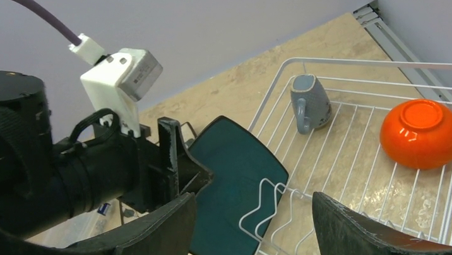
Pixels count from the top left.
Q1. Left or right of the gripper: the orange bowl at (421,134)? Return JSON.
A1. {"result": "right"}

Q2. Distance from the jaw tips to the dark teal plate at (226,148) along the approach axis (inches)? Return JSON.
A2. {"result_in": 7.4}

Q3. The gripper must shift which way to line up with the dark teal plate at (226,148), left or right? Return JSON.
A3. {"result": "left"}

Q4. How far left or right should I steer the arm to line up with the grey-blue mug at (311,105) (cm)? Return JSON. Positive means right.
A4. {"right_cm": 9.9}

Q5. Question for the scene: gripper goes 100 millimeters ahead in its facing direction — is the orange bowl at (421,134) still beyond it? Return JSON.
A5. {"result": true}

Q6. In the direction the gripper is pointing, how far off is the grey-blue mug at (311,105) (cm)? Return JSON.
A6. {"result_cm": 28.3}

